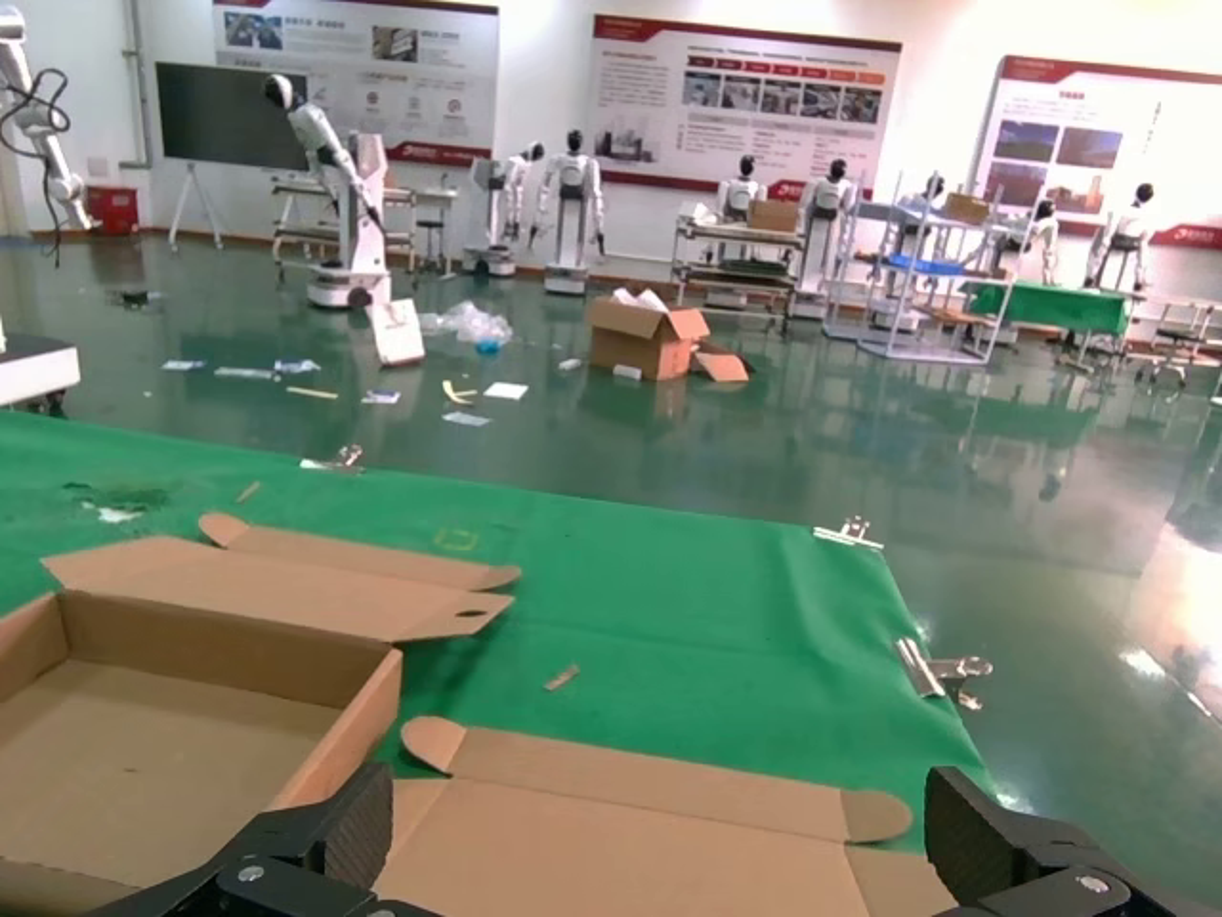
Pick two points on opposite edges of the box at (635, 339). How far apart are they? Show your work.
Physical size ≈ 58.7 cm
Edges: (593, 334), (691, 347)
Apparent size = √((691 − 593)² + (347 − 334)²) = 99 px
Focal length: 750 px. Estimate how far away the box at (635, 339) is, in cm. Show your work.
Distance = focal length × physical size / apparent size = 750 × 58.7 / 99 = 444.7 cm
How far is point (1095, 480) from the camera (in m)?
3.497
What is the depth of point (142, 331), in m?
4.163
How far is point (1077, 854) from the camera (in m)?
0.116
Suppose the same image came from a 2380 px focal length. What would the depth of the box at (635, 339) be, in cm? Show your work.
Distance = focal length × physical size / apparent size = 2380 × 58.7 / 99 = 1411.2 cm
